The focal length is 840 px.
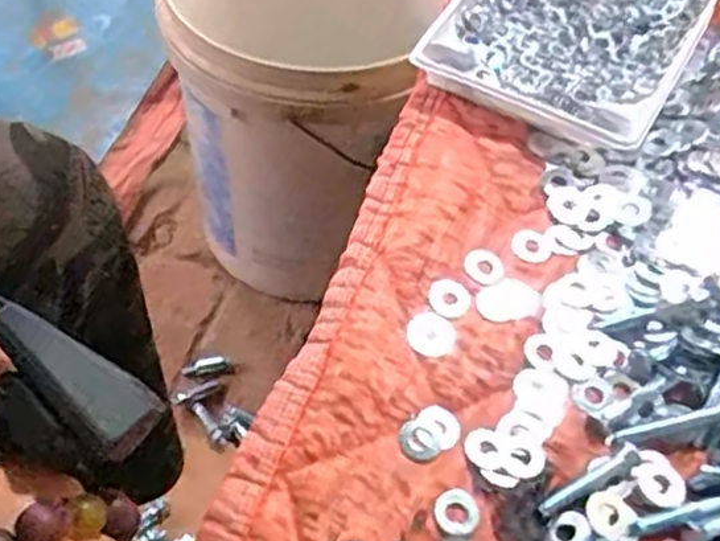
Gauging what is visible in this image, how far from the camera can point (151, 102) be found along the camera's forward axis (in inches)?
44.70

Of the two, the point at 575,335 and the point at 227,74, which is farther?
the point at 227,74

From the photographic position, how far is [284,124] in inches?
29.42

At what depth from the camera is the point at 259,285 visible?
0.98 metres

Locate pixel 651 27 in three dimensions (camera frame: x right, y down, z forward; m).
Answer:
(0.193, -0.163, 0.593)

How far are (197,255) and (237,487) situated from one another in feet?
2.12

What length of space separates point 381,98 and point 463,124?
0.675ft

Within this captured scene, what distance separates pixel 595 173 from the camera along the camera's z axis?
21.00 inches

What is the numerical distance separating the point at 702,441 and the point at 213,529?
0.798 feet

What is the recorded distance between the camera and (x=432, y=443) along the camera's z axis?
43.1cm

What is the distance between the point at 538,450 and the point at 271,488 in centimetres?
13.3

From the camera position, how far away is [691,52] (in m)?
0.58

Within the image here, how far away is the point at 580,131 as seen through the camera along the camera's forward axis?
1.761 ft

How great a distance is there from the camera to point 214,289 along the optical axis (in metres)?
1.00

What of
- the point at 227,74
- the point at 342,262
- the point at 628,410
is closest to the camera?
the point at 628,410

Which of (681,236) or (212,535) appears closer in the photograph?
(212,535)

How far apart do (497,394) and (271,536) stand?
138mm

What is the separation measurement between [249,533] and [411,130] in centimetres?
27.7

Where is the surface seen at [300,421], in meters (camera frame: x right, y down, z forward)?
(-0.031, 0.077, 0.429)

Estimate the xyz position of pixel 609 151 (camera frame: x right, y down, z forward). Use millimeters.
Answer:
(150, -72, 535)

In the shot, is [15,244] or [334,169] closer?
[15,244]

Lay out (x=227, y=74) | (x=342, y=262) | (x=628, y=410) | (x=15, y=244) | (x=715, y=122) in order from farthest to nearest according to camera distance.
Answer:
(x=227, y=74)
(x=715, y=122)
(x=342, y=262)
(x=628, y=410)
(x=15, y=244)

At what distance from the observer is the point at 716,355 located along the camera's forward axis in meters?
0.45
